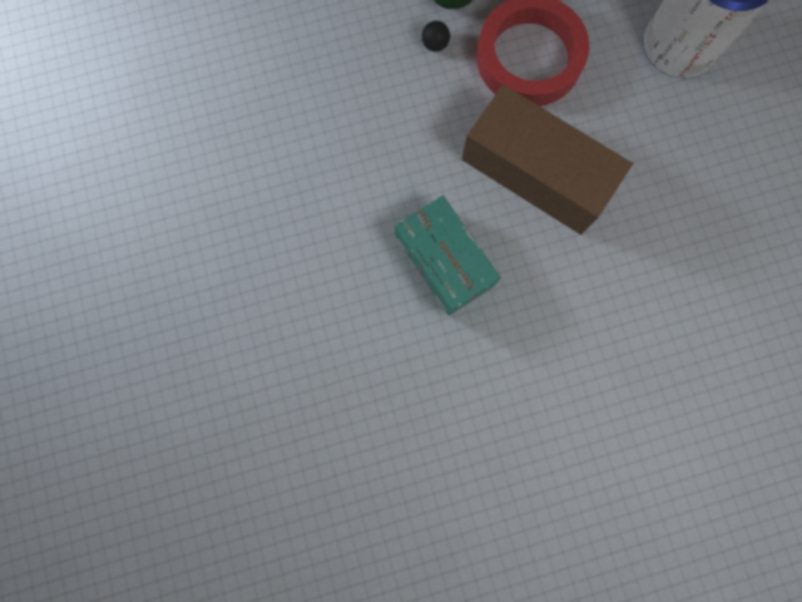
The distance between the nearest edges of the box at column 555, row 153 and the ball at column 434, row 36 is 0.079 m.
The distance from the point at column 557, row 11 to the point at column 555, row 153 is 0.162 m.
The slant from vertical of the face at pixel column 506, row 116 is 90 deg.
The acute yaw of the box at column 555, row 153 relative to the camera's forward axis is 52 deg.
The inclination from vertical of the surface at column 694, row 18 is 0 deg.
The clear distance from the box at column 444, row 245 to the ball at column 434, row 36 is 0.156 m.
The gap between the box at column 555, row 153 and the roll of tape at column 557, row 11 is 0.016 m.
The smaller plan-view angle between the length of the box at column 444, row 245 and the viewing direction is 29 deg.
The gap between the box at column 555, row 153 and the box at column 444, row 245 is 0.051 m.
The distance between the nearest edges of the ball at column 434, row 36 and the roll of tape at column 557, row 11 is 0.028 m.
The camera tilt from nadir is 10 deg.
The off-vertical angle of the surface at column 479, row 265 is 90 deg.
